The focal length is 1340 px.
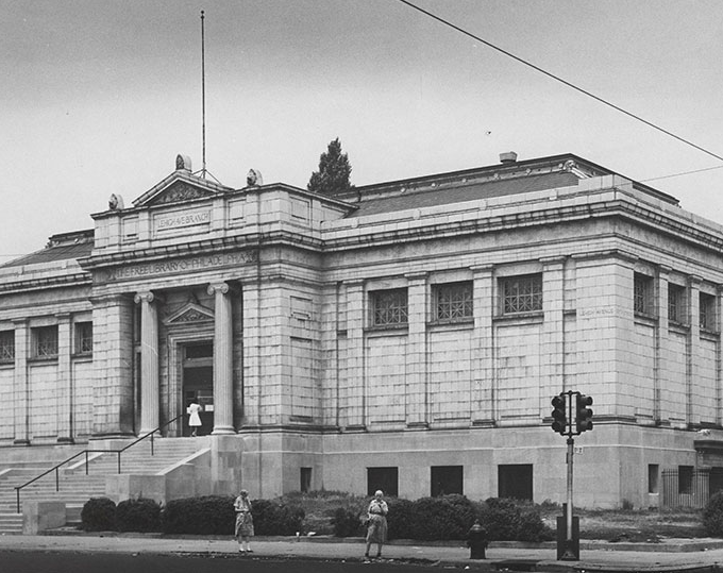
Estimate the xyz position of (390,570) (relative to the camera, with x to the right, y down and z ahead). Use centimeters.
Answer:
(61, 594, 2780)

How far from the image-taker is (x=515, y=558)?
97.2ft

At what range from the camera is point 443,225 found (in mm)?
49582

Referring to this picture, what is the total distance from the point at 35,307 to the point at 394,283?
1994 centimetres

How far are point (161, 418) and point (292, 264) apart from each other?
30.0ft

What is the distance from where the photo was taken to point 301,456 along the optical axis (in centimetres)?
5119

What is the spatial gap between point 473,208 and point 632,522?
563 inches

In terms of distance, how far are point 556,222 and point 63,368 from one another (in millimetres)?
25655

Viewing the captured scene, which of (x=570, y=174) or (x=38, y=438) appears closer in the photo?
(x=570, y=174)

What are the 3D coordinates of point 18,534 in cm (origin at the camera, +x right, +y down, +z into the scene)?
(-1135, 820, 4422)

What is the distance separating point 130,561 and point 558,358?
2059cm

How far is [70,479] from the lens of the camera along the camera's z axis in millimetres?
50858

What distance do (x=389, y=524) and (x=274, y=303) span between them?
1653 cm

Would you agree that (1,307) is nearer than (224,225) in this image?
No

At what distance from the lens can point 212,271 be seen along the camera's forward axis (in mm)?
52733

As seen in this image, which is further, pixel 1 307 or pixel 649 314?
pixel 1 307

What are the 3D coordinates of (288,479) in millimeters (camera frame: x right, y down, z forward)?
(-2759, 7332, 50494)

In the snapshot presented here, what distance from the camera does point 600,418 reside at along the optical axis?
45521mm

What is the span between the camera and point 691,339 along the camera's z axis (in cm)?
5063

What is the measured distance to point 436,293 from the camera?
50.7 metres

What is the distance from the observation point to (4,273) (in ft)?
209
